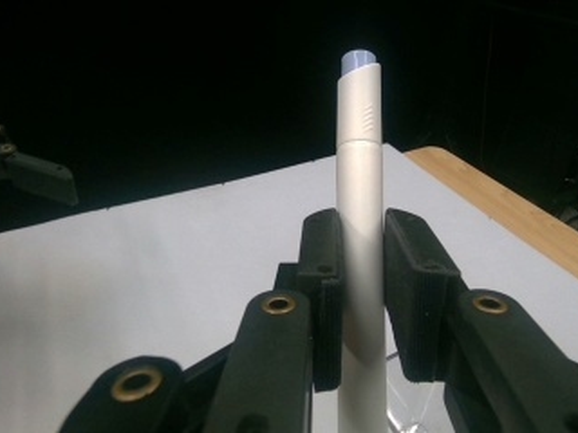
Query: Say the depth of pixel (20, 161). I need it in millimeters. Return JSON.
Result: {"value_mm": 254}
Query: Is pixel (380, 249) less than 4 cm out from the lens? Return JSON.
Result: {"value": false}
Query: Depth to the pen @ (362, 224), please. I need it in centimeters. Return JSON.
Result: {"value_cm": 8.7}
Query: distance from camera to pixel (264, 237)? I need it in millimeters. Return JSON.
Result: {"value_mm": 408}
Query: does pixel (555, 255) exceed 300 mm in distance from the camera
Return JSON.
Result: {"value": true}
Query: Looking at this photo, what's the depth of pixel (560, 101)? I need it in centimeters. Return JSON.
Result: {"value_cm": 124.5}
